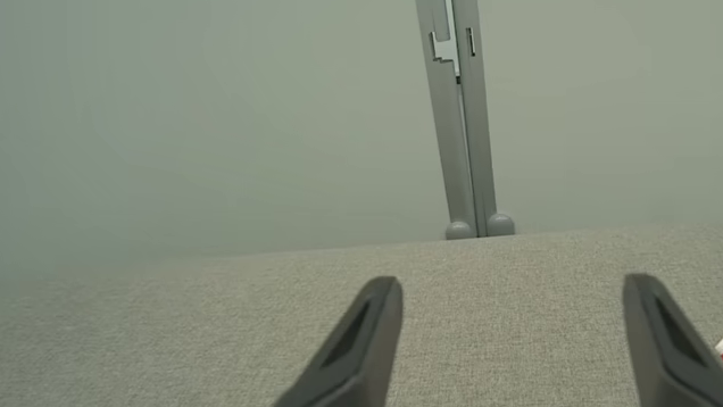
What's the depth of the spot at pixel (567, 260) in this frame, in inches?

around 14.9 inches

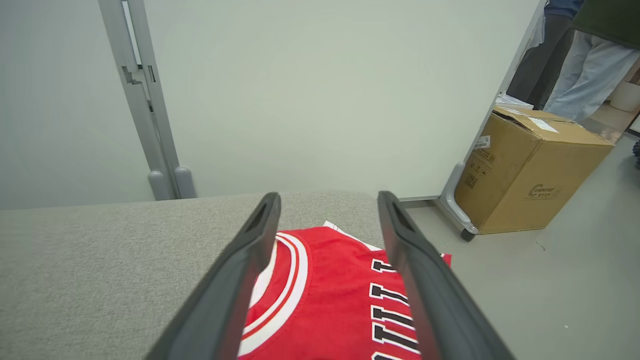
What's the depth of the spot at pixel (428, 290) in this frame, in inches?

around 2.7 inches

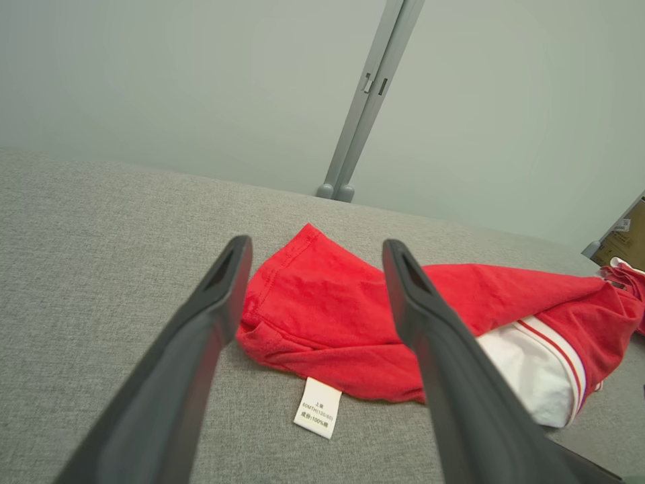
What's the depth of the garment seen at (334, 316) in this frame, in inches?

around 10.1 inches

